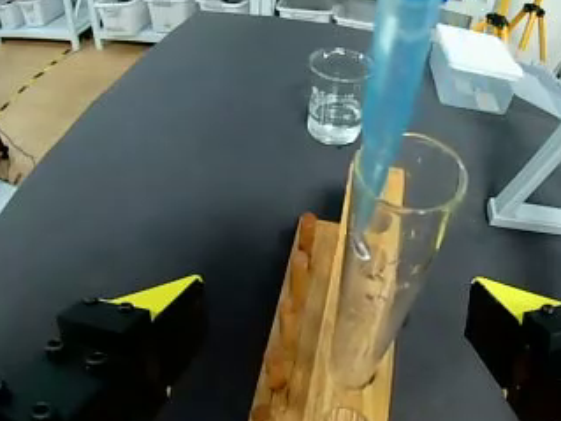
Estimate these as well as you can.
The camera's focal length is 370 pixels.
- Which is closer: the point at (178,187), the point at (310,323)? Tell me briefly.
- Closer: the point at (310,323)
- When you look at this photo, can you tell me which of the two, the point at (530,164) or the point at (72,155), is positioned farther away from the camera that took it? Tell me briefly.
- The point at (72,155) is more distant.
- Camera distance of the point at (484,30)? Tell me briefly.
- The camera is 1.348 metres from the point at (484,30).
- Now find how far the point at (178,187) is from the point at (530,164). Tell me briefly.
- Estimated: 0.316 metres.
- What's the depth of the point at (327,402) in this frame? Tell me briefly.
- The point at (327,402) sits about 0.143 metres away.
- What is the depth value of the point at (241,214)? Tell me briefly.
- Maybe 0.319 metres.
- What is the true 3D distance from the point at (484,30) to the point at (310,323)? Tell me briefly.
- ~1.670 metres
